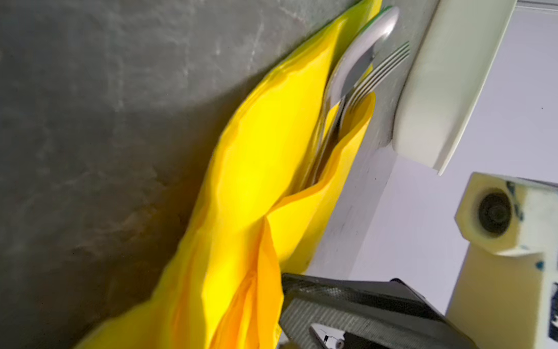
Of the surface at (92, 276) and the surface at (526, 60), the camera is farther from the surface at (526, 60).
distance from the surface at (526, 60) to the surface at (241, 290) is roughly seventy-nine centimetres
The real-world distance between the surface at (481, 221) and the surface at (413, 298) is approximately five centimetres.
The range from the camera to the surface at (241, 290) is thirteen centimetres.
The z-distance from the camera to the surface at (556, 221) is seventeen centimetres.
